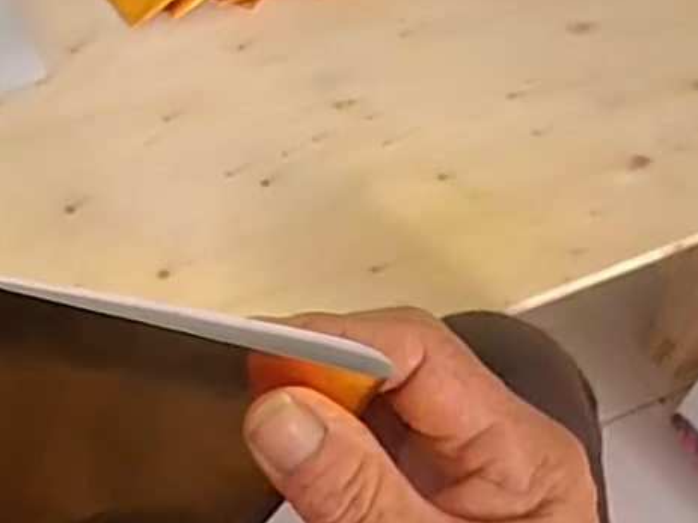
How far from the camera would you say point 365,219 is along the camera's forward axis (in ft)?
2.171

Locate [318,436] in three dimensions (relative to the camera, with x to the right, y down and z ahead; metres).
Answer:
(-0.007, 0.036, 0.195)

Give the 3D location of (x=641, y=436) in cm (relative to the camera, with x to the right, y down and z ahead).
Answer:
(32.7, 19.6, 108.8)

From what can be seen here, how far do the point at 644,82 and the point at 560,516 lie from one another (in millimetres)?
640

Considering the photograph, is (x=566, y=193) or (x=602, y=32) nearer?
(x=566, y=193)

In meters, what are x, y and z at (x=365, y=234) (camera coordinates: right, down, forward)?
(0.011, -0.019, 0.654)

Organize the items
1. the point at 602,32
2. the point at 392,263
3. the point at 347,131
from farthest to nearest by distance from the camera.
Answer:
1. the point at 602,32
2. the point at 347,131
3. the point at 392,263

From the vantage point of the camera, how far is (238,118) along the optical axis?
0.719 metres

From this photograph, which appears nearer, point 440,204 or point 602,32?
point 440,204

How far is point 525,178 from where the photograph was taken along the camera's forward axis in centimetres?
69.9

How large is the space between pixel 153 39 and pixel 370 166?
0.756ft

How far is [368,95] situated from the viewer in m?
0.740

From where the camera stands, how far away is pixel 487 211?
675 millimetres

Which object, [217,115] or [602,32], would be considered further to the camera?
[602,32]

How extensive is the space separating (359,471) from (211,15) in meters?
0.662

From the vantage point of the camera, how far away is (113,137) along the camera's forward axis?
70.3 cm

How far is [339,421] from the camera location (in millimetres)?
198

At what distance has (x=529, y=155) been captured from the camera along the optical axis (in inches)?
28.13

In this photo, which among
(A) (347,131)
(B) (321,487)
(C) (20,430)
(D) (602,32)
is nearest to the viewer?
(B) (321,487)

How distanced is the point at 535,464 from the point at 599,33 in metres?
0.682

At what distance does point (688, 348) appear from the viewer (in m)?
1.058

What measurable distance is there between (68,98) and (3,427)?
0.350 metres

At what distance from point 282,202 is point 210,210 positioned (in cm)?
5.2
